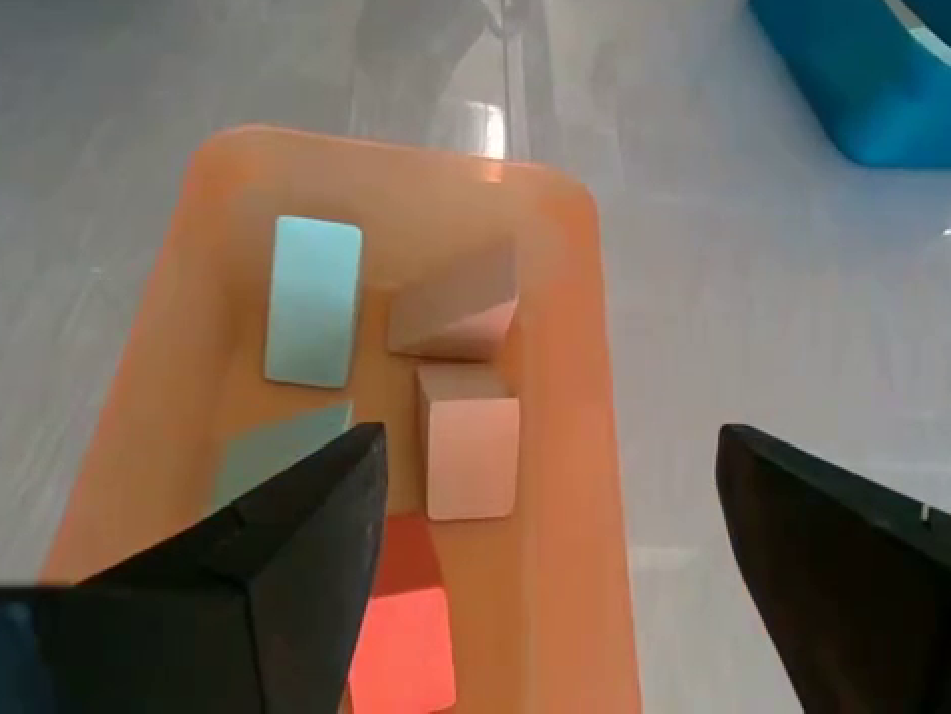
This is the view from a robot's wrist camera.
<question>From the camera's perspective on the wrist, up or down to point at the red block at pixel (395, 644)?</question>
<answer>down</answer>
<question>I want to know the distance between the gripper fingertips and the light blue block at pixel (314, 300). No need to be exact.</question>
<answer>0.14m</answer>
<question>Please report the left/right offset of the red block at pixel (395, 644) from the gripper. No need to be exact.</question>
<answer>left by 0.03m</answer>
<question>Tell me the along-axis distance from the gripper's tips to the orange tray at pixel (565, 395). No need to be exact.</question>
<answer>0.09m</answer>
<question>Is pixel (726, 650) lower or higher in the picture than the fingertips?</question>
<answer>lower</answer>
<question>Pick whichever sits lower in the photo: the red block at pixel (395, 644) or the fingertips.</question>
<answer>the red block at pixel (395, 644)</answer>
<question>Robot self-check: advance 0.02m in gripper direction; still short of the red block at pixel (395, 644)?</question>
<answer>yes</answer>
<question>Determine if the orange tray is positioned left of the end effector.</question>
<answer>no</answer>
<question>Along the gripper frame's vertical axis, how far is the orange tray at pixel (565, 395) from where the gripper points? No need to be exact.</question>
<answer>down by 0.03m</answer>
